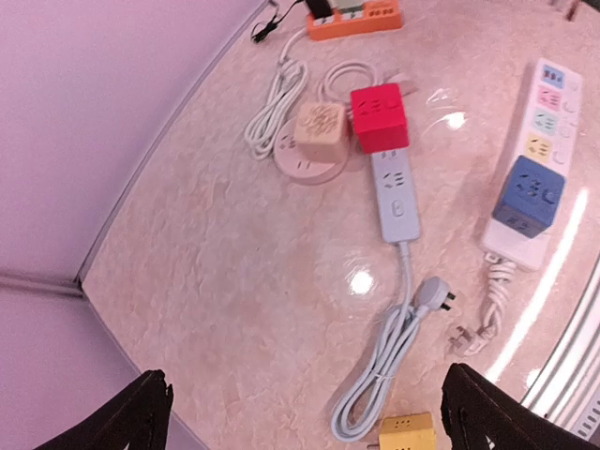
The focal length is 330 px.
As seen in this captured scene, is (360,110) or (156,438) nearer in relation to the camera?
(156,438)

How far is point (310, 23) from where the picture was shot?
48.8 centimetres

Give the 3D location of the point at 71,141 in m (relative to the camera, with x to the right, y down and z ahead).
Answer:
(-0.388, -0.143, 0.455)

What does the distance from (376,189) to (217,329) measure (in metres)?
0.292

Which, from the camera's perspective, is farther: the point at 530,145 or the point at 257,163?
the point at 257,163

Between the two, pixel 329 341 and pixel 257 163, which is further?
pixel 257 163

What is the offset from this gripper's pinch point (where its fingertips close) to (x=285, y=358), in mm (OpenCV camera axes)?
(-21, 121, 310)

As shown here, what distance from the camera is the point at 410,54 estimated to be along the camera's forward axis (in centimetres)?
44.6

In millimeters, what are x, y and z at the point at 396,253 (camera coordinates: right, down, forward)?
(115, 34, 390)

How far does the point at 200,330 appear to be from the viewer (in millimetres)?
455

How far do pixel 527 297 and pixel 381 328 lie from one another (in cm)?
18.2

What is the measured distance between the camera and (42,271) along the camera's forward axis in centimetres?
51.6

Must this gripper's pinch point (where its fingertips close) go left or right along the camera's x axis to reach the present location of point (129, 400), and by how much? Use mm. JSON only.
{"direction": "left", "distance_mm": 47}

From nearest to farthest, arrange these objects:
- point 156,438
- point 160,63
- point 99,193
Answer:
1. point 156,438
2. point 160,63
3. point 99,193

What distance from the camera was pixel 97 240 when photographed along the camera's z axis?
0.587 m

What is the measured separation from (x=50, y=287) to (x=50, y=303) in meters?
0.033

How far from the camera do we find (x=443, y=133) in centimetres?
40.2

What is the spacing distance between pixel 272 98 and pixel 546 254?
438 mm

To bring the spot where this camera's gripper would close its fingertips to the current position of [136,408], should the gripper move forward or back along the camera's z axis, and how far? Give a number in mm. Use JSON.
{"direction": "back", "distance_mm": 21}

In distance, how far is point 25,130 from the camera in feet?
1.232

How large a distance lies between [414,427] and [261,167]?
0.398m

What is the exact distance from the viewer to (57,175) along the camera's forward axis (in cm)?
46.2

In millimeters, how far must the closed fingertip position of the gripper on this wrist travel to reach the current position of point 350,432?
292

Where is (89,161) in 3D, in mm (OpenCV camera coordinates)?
(-380, -115, 504)

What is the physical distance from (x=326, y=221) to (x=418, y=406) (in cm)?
26.1

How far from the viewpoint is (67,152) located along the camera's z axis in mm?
457

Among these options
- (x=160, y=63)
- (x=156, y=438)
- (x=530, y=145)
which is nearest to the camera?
(x=156, y=438)
